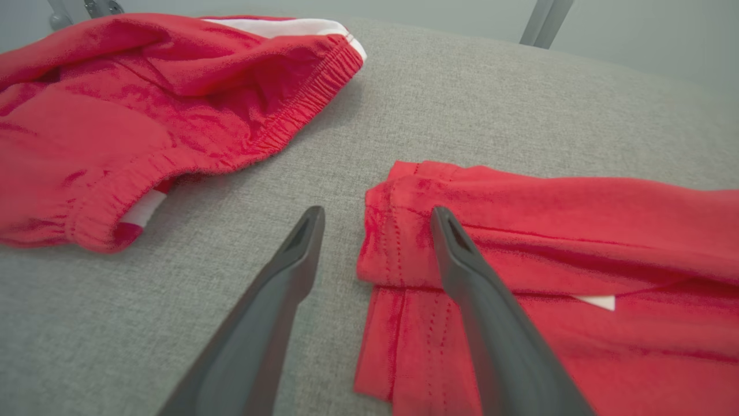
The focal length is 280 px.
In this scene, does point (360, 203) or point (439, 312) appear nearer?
point (439, 312)

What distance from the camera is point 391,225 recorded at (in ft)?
0.34

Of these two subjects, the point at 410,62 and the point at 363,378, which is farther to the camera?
the point at 410,62

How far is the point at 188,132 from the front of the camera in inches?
6.01

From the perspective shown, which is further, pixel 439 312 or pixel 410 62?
pixel 410 62

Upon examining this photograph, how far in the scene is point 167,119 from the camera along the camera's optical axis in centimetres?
16.3

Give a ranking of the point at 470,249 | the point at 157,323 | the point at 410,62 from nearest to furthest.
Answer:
the point at 470,249, the point at 157,323, the point at 410,62

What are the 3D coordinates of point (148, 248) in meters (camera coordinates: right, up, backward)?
(-0.098, -0.022, -0.123)

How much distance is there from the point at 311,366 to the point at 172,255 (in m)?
0.08

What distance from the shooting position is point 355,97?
0.654ft

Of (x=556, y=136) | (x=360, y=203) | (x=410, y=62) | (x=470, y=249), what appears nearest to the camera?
(x=470, y=249)

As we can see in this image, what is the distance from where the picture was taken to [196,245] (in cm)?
12.5

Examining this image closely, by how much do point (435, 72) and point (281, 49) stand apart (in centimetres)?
13.9

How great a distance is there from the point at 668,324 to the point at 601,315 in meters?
0.03

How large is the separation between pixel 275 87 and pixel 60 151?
10.5 centimetres

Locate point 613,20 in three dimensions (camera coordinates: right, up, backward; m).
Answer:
(0.495, 0.363, -0.540)

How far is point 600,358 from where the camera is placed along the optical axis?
0.327 feet

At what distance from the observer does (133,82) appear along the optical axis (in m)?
0.16

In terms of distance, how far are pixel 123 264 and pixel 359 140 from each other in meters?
0.13

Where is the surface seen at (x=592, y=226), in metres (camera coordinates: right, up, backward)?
(0.091, -0.011, -0.112)

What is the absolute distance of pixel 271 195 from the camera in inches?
5.62

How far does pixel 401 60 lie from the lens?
0.24 m

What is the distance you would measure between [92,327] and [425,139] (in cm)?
18.2
